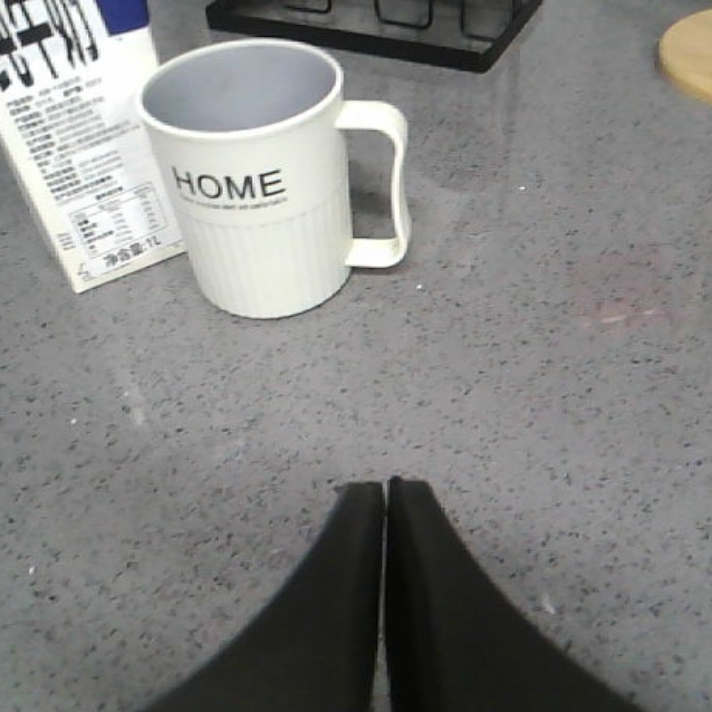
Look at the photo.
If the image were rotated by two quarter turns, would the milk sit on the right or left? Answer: right
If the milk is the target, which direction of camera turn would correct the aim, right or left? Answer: left
